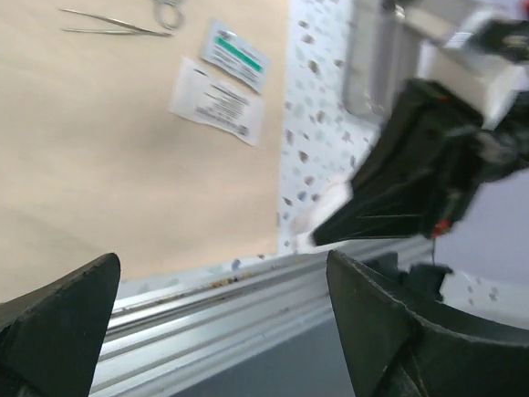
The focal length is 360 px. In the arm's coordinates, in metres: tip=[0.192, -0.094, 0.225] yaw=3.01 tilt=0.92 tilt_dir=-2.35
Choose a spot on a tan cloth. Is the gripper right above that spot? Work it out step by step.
Tan cloth: at (71, 167)
Spot straight below the gripper: (79, 194)
Error right in the picture ≈ -0.005 m
Error up in the picture ≈ 0.025 m
Picture right, in the arm's axes = (cos(yaw), sin(yaw)) = (cos(3.01), sin(3.01)) = (-0.991, 0.131)
Picture up, in the arm's axes = (-sin(yaw), cos(yaw)) = (-0.131, -0.991)
Move = error right × picture right + error up × picture up = -0.005 × (-0.991, 0.131) + 0.025 × (-0.131, -0.991) = (0.002, -0.025) m
New position = tip + move = (0.192, -0.094) + (0.002, -0.025) = (0.194, -0.119) m
Length of the move = √(0.002² + (-0.025)²) = 0.025 m
Lined up (within 0.02 m)? 0.025 ≥ 0.02, so no
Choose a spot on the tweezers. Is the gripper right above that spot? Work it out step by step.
Tweezers: at (132, 30)
Spot straight below the gripper: (79, 194)
Error right in the picture ≈ 0.056 m
Error up in the picture ≈ 0.149 m
Picture right, in the arm's axes = (cos(yaw), sin(yaw)) = (cos(3.01), sin(3.01)) = (-0.991, 0.131)
Picture up, in the arm's axes = (-sin(yaw), cos(yaw)) = (-0.131, -0.991)
Move = error right × picture right + error up × picture up = 0.056 × (-0.991, 0.131) + 0.149 × (-0.131, -0.991) = (-0.075, -0.140) m
New position = tip + move = (0.192, -0.094) + (-0.075, -0.140) = (0.117, -0.234) m
Length of the move = √((-0.075)² + (-0.140)²) = 0.159 m
Lined up (within 0.02 m)? 0.159 ≥ 0.02, so no
